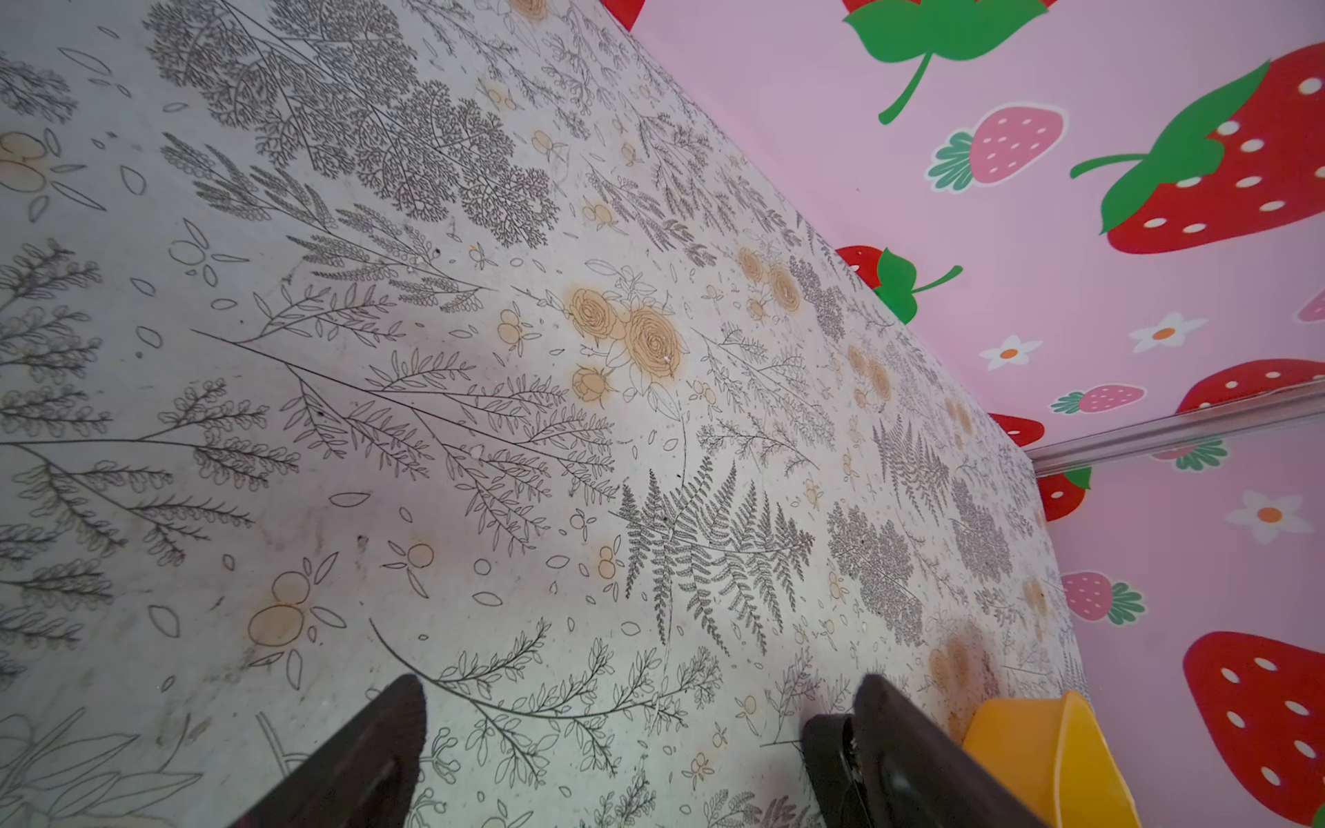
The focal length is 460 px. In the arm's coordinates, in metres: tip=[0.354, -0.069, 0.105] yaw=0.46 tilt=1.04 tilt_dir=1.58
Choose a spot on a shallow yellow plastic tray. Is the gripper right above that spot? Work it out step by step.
Shallow yellow plastic tray: pixel (1037, 740)
Spot straight below the gripper: (476, 683)
Gap right in the image ~ 0.374 m
Gap up in the image ~ -0.042 m
Image right, in the arm's axes = (cos(yaw), sin(yaw)) = (cos(0.46), sin(0.46)) = (0.896, 0.444)
Image up, in the arm's axes = (-sin(yaw), cos(yaw)) = (-0.444, 0.896)
Move = gap right * image right + gap up * image up = 0.374 * (0.896, 0.444) + (-0.042) * (-0.444, 0.896) = (0.354, 0.128) m
New position = tip + move = (0.354, -0.069) + (0.354, 0.128) = (0.708, 0.059) m
Distance to move = sqrt(0.354**2 + 0.128**2) = 0.376 m
Lined up (within 0.02 m)? 0.376 >= 0.02, so no
